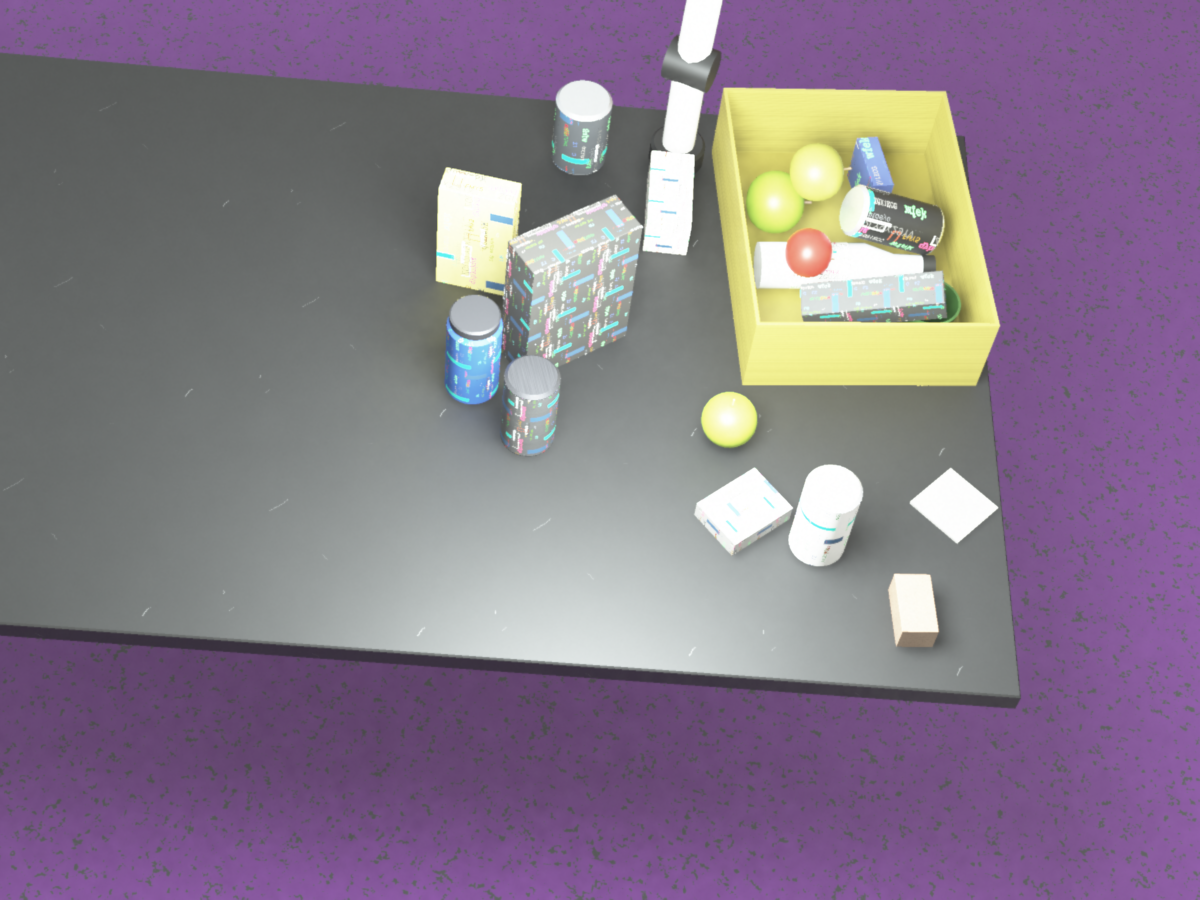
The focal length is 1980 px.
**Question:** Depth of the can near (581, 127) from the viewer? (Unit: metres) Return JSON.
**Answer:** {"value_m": 2.58}

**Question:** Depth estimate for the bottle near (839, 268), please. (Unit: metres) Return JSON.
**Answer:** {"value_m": 2.53}

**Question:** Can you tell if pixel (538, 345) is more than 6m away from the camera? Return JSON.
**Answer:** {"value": false}

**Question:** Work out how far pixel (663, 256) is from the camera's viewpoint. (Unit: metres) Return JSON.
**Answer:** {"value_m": 2.58}

